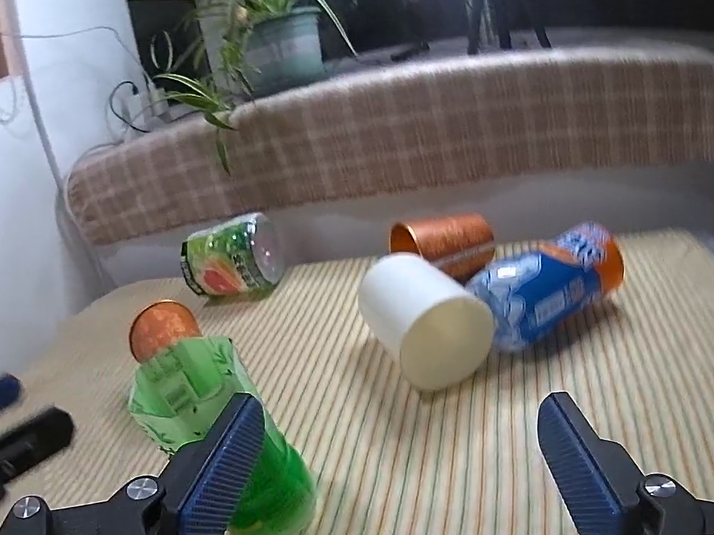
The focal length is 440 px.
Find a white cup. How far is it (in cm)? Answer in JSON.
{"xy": [423, 317], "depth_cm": 27.2}
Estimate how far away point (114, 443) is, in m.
0.300
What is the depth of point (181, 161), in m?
0.506
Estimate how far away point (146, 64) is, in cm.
75.6
